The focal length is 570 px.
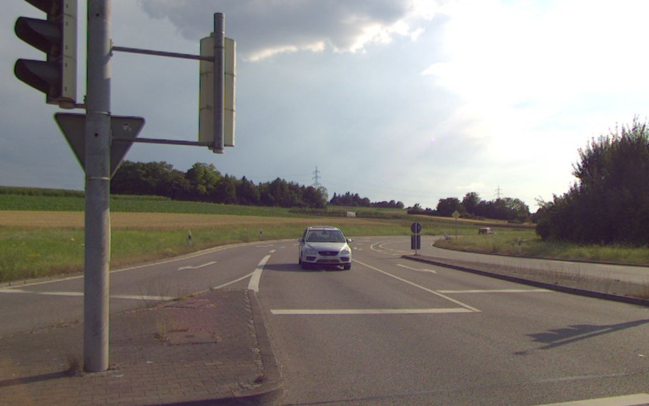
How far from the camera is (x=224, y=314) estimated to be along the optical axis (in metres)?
8.31

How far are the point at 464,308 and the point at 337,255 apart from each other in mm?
10230

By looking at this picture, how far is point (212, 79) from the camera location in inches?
231

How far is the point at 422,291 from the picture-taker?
12.6 metres

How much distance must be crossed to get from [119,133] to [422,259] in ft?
64.6

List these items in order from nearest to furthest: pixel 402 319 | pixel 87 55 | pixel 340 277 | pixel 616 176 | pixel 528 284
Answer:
pixel 87 55 → pixel 402 319 → pixel 528 284 → pixel 340 277 → pixel 616 176

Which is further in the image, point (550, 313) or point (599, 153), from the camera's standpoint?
point (599, 153)

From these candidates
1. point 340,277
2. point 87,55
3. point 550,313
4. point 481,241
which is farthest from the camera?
point 481,241

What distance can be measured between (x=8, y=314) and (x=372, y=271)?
10807mm

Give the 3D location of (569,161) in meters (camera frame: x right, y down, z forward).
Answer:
(22.45, -3.63, 52.17)

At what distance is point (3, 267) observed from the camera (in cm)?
1373

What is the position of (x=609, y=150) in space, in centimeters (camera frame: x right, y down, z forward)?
(2176, -385, 4354)

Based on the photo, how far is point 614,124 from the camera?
43156 mm

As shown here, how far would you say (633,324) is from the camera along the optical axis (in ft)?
28.8

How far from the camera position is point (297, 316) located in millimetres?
8900

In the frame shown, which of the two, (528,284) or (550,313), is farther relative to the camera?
(528,284)

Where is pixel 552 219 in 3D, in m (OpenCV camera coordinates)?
(20.47, 1.47, 51.11)

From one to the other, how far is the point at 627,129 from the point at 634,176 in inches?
136

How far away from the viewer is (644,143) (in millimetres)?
42317

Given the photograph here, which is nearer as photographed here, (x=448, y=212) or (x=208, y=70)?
(x=208, y=70)

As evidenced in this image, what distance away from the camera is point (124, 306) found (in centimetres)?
906

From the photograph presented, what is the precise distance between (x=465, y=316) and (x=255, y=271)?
8639mm

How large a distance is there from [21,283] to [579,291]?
501 inches
